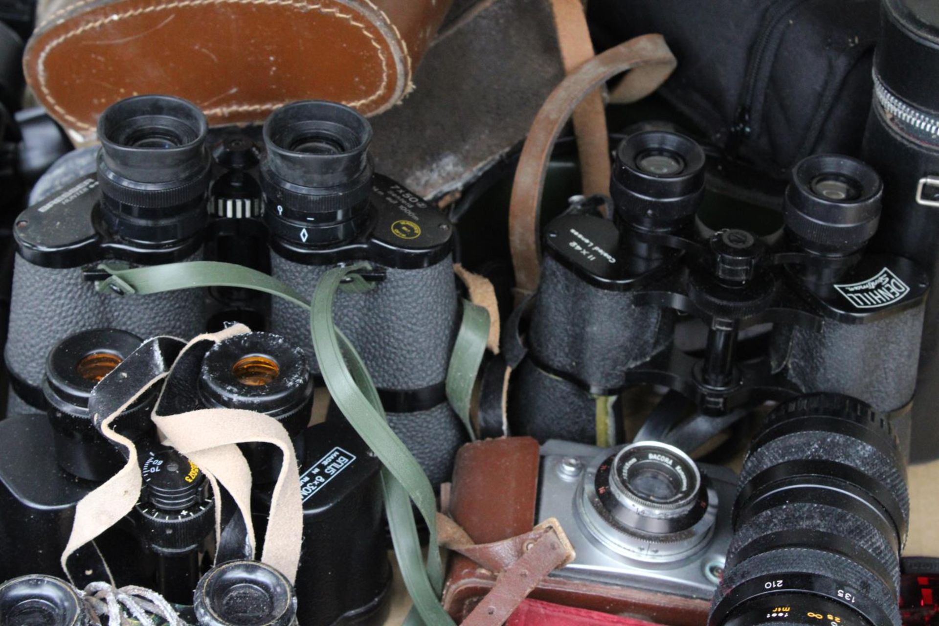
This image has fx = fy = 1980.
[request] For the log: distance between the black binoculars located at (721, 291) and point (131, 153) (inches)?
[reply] 9.9 inches.
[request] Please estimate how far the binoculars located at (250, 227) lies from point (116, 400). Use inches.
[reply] 5.7 inches.
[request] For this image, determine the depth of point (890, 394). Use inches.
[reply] 34.2 inches.
